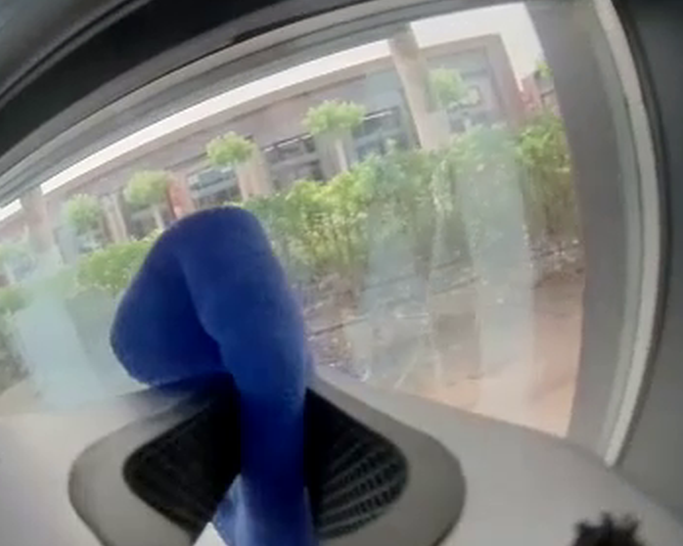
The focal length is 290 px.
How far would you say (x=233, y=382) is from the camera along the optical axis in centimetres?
9.3

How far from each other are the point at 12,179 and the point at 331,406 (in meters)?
0.233

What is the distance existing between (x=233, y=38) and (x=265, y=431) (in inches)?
5.74

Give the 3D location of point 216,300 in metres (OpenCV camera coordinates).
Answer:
(-0.040, 0.010, 0.090)

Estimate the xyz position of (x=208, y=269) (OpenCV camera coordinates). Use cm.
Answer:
(-4.3, 0.0, 9.1)

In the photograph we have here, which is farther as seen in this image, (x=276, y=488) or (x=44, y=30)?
(x=276, y=488)

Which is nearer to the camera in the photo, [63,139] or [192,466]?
[192,466]

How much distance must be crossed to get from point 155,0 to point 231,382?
0.128m

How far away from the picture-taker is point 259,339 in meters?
0.089

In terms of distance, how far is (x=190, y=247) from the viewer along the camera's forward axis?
91mm

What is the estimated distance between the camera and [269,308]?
0.093 meters

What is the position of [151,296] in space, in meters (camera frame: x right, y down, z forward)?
(-0.068, 0.010, 0.094)

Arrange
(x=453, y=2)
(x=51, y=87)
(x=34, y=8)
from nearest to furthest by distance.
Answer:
(x=34, y=8) → (x=51, y=87) → (x=453, y=2)

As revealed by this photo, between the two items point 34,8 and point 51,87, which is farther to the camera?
point 51,87

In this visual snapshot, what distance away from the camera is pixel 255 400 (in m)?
0.088

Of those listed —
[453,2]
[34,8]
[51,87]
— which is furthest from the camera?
[453,2]

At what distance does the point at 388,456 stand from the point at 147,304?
0.300 ft

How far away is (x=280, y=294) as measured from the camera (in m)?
0.096

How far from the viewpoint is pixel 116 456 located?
1.88 inches

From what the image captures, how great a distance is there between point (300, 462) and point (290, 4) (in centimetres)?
16.4

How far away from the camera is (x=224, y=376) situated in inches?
3.84

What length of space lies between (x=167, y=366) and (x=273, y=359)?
0.045 m

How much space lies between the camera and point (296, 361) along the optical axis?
9.3 centimetres
